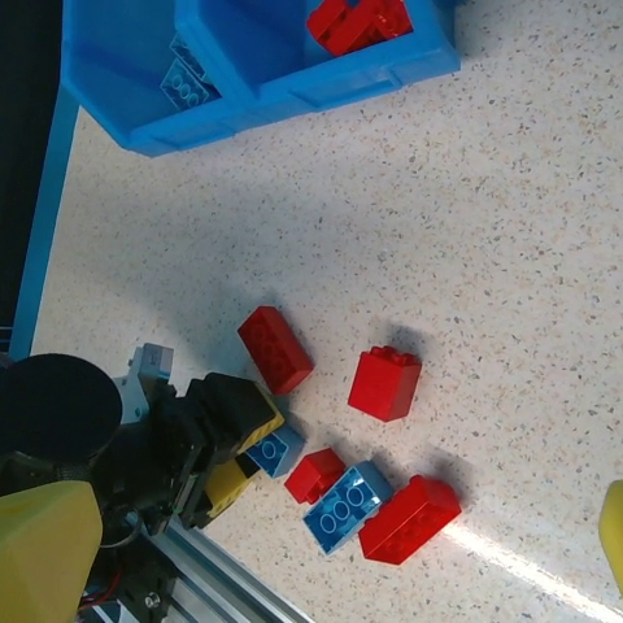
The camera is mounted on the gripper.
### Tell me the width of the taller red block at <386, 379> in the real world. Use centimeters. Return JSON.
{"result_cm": 4.0}

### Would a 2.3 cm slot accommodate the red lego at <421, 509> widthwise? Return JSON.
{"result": false}

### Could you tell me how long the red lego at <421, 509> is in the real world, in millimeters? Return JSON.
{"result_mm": 69}

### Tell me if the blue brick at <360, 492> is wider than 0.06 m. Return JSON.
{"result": false}

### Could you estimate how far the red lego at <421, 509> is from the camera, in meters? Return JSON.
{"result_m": 0.308}

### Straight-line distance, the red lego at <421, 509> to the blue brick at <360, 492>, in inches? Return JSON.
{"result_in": 2.1}

